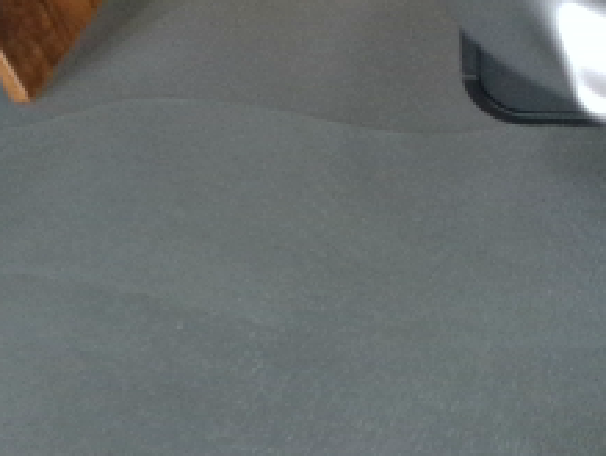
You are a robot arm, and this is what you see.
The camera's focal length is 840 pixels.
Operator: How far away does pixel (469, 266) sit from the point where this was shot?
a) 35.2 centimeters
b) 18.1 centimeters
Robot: a) 35.2 centimeters
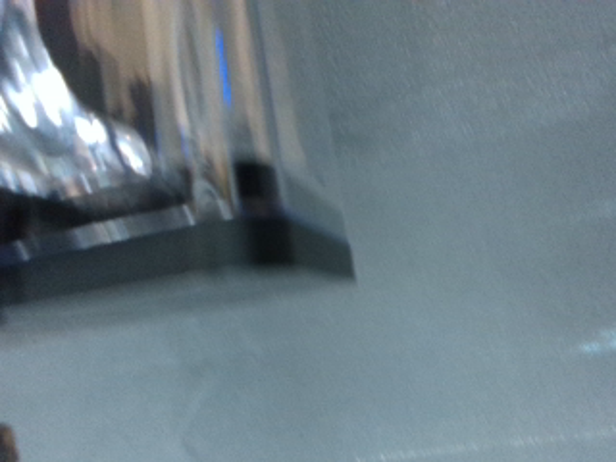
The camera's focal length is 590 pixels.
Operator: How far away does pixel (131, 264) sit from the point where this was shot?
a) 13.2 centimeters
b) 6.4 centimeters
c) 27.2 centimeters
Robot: a) 13.2 centimeters
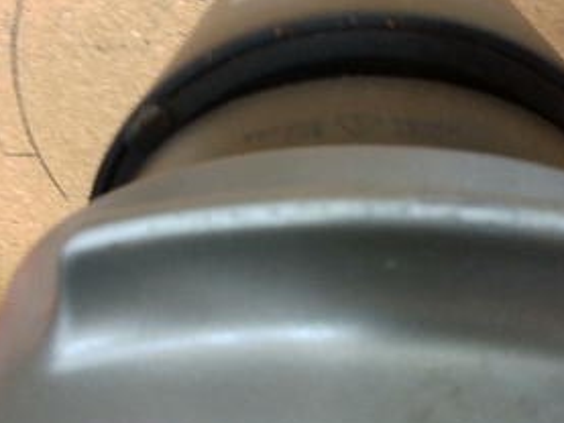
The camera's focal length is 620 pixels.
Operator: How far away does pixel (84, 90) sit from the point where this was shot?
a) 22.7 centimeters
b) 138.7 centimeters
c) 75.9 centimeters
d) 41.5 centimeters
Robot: d) 41.5 centimeters
